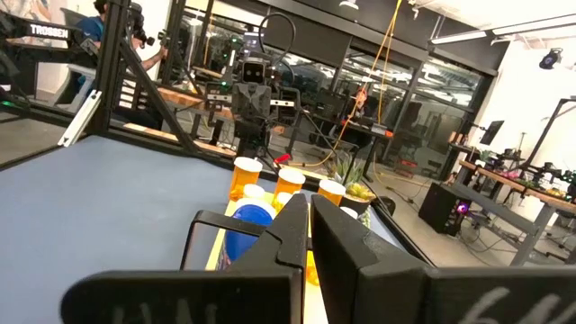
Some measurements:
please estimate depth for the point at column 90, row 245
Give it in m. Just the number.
0.34

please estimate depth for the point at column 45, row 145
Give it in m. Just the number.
0.60

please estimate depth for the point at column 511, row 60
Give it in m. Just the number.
4.24

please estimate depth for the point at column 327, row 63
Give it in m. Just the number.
4.05

